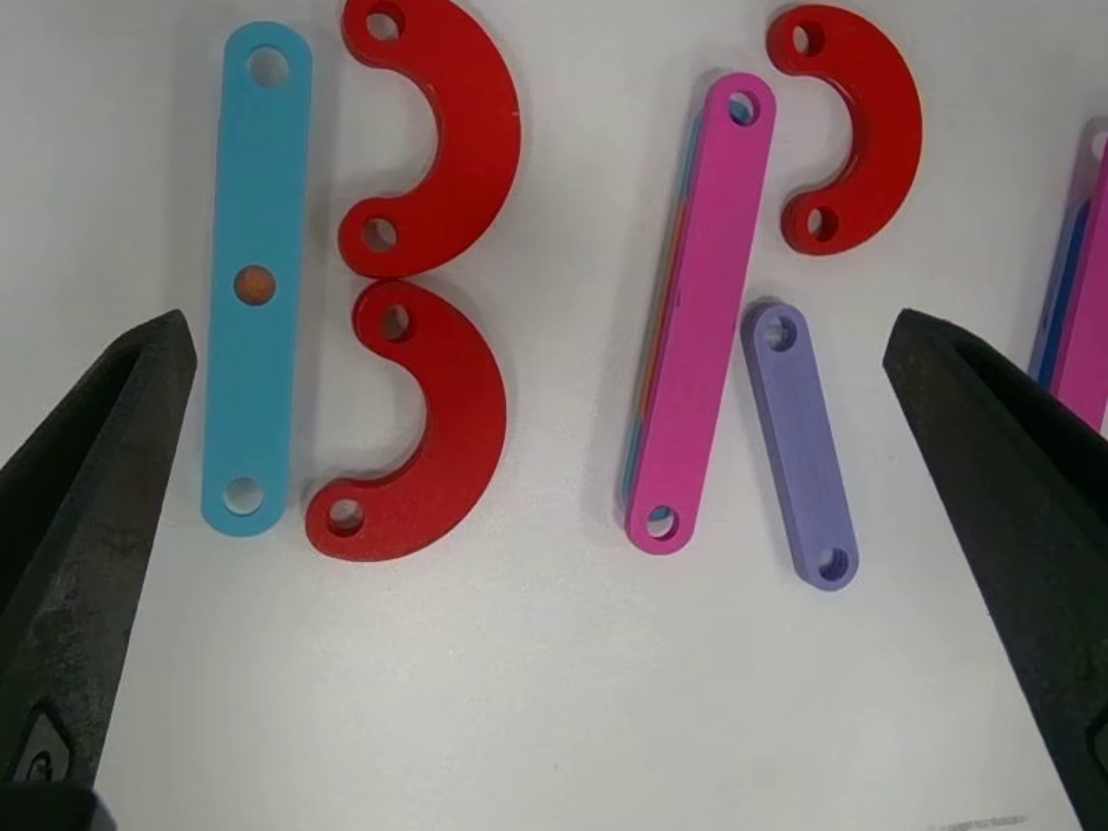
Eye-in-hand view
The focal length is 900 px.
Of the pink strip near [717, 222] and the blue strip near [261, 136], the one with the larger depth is the pink strip.
